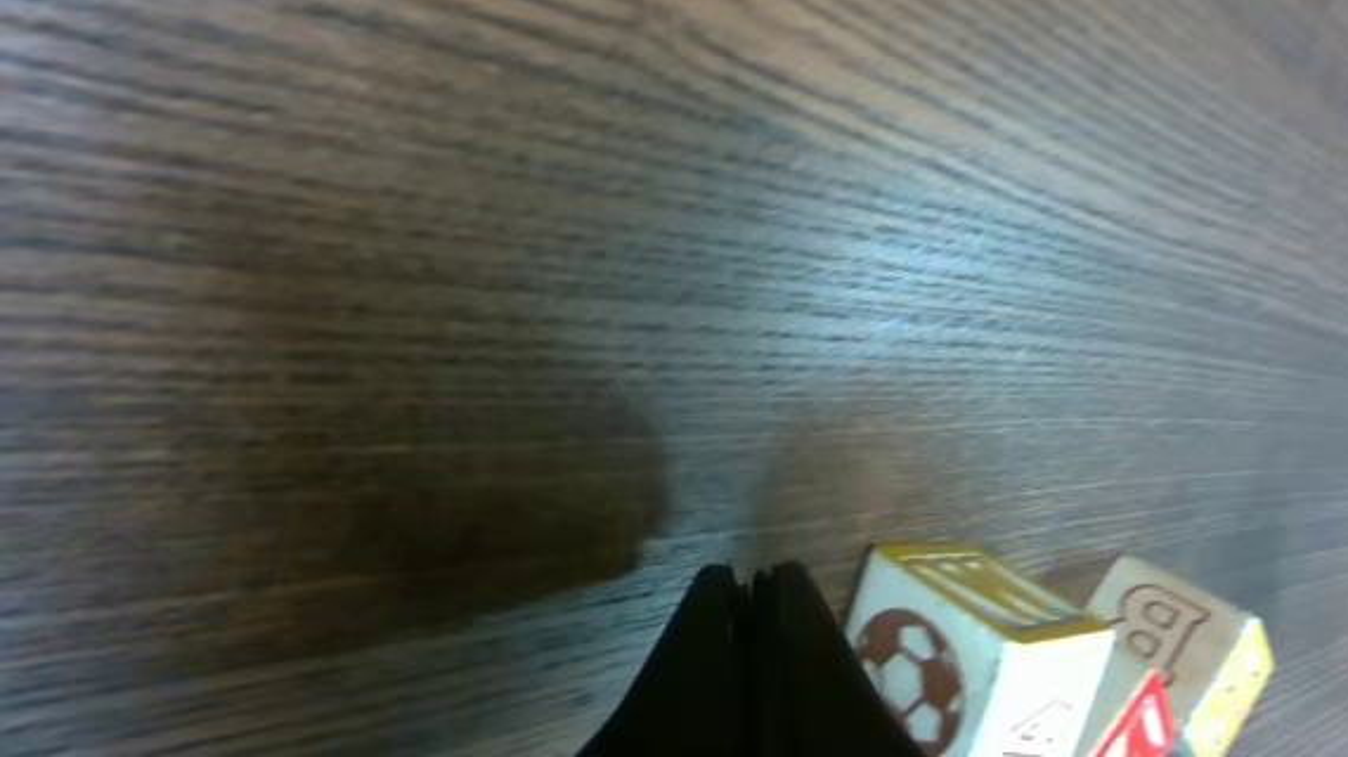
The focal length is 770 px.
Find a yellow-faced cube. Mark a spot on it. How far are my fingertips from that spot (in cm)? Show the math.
Where the fingertips would meet: at (750, 605), depth ≈ 9.5 cm
Yellow-faced cube: at (984, 654), depth ≈ 10.5 cm
Forward = object depth - fingertip depth = 10.5 - 9.5 = 1.0 cm
Right of the fingertips ≈ 3.2 cm
Down from the fingertips ≈ 1.0 cm
Straight-line distance = √(forward² + right² + down²) = √(1.0² + 3.2² + 1.0²) = 3.5 cm
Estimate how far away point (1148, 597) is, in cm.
17.3
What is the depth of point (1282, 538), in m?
0.252
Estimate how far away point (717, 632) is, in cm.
7.4
